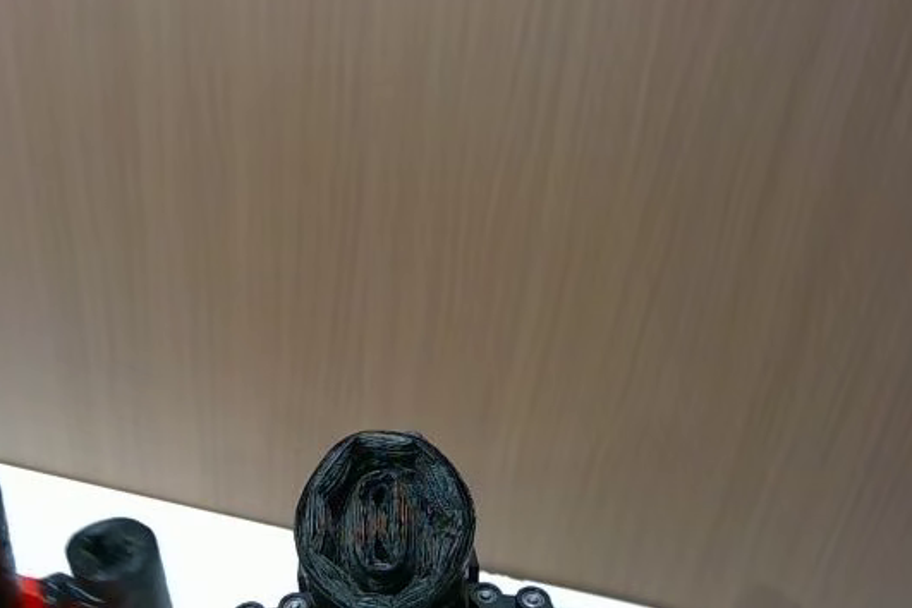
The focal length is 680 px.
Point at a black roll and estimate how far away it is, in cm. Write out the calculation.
Pixel: (385, 514)
Opposite edges: (299, 559), (468, 559)
Span in the image = 468 - 299 = 169 px
Actual span ≈ 3.2 cm
Depth = focal length × actual span / span in the image = 680 × 3.2 / 169 = 12.9 cm
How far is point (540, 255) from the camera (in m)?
0.442
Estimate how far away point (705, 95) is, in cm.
38.5
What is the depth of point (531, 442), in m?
0.496
